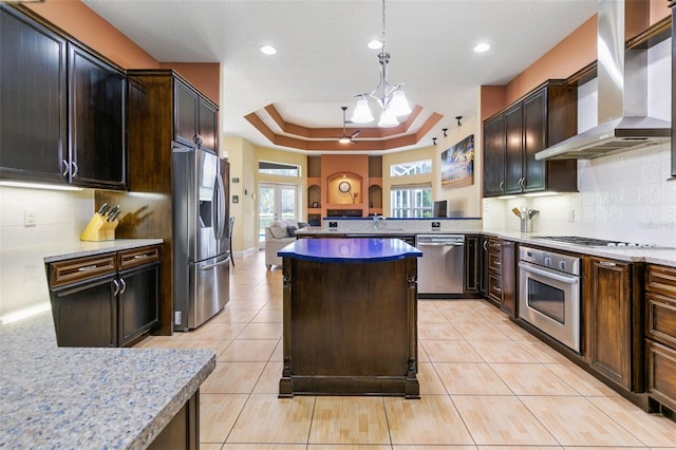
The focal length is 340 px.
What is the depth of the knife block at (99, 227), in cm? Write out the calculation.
Opposite edges: (80, 236), (115, 236)
Real size ≈ 29.7 cm
Apparent size = 115 - 80 = 35 px
Depth = focal length * real size / apparent size = 340 * 29.7 / 35 = 288.5 cm
